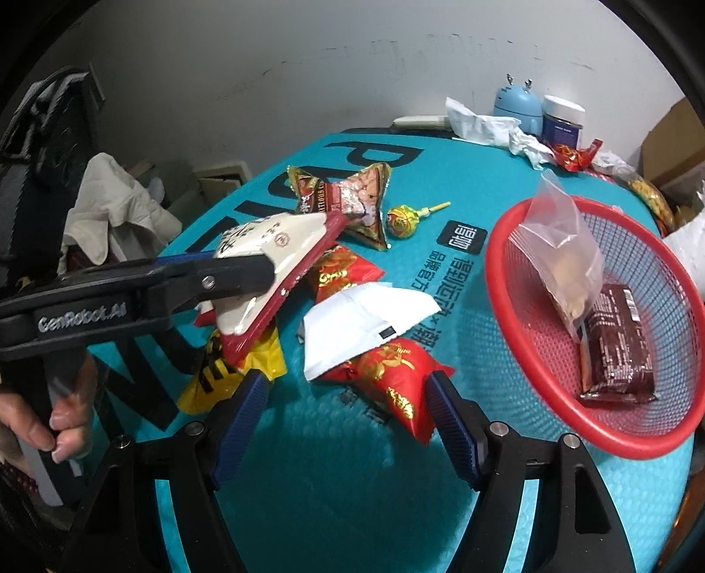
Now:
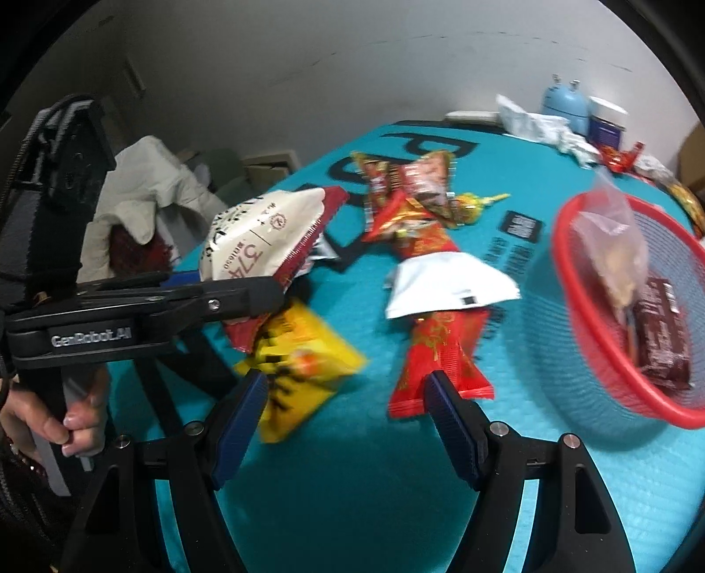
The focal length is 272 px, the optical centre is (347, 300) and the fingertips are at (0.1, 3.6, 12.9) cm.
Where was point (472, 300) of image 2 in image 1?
[390, 331]
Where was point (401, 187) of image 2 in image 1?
[326, 207]
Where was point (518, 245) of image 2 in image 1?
[457, 258]
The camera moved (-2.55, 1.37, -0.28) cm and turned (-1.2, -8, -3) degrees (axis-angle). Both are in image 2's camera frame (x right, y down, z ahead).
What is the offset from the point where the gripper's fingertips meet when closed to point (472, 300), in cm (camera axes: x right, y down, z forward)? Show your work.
In image 1: (390, 331)
Lens distortion: too large to triangulate
Depth by eye ≈ 13.7 cm
Right of the camera ≈ 6.8 cm
Down from the camera ≈ 0.0 cm
From the fingertips = (right, down, depth) − fingertips = (6.8, 0.0, 13.7) − (0.1, 3.6, 12.9) = (6.7, -3.6, 0.8) cm
Between the fingers? no
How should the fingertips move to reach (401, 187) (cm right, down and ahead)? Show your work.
In image 1: (326, 207)
Lens distortion: too large to triangulate
Depth by eye ≈ 20.8 cm
Right of the camera ≈ 4.5 cm
Down from the camera ≈ -9.3 cm
From the fingertips = (right, down, depth) − fingertips = (4.5, -9.3, 20.8) − (0.1, 3.6, 12.9) = (4.4, -12.9, 7.9) cm
Between the fingers? no
